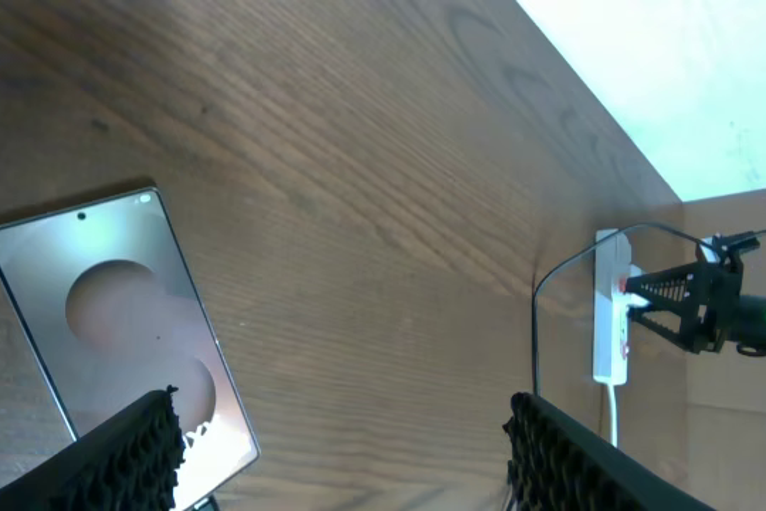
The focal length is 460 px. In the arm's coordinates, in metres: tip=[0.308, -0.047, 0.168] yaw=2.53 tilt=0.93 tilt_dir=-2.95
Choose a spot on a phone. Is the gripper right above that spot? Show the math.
Phone: at (90, 263)
Going straight down, the gripper lands at: (111, 365)
Gap right in the image ≈ -0.015 m
Gap up in the image ≈ 0.048 m
Image right, in the arm's axes = (cos(yaw), sin(yaw)) = (cos(2.53), sin(2.53)) = (-0.819, 0.574)
Image up, in the arm's axes = (-sin(yaw), cos(yaw)) = (-0.574, -0.819)
Move = gap right · image right + gap up · image up = -0.015 · (-0.819, 0.574) + 0.048 · (-0.574, -0.819) = (-0.015, -0.048) m
Goal = tip + move = (0.308, -0.047) + (-0.015, -0.048) = (0.293, -0.095) m
Length of the move = √((-0.015)² + (-0.048)²) = 0.050 m
Lined up (within 0.02 m)? 0.050 ≥ 0.02, so no
